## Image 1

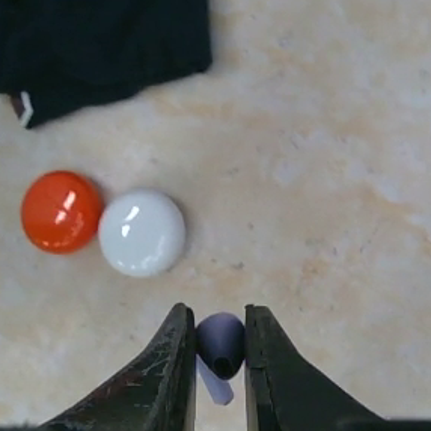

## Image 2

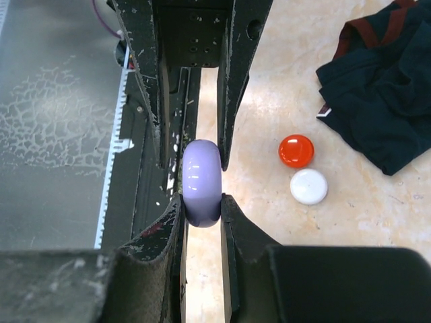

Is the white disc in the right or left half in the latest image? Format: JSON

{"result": "right"}

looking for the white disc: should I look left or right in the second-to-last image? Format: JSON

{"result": "left"}

